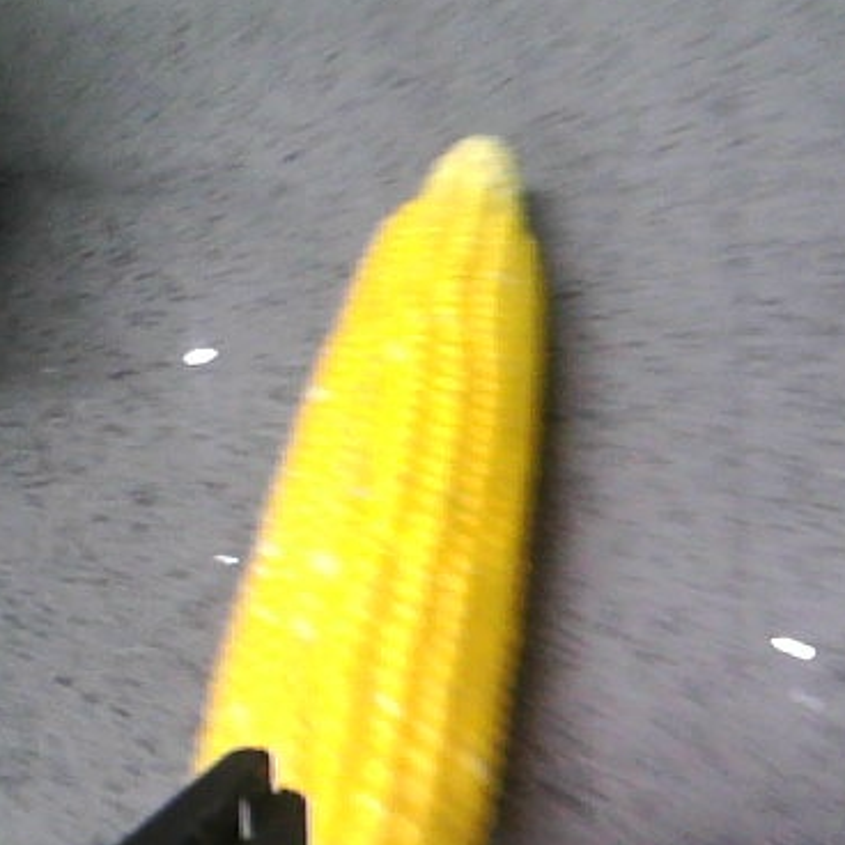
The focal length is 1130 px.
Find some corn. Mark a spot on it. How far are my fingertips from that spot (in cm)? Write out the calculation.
Where the fingertips would meet: at (603, 821), depth ≈ 11.7 cm
Corn: at (375, 628), depth ≈ 19.9 cm
Forward = object depth - fingertip depth = 19.9 - 11.7 = 8.2 cm
Right of the fingertips ≈ -3.8 cm
Down from the fingertips ≈ -1.1 cm
Straight-line distance = √(forward² + right² + down²) = √(8.2² + (-3.8)² + (-1.1)²) = 9.1 cm
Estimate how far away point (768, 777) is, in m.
0.224
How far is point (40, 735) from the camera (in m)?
0.243
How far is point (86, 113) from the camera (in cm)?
34.4
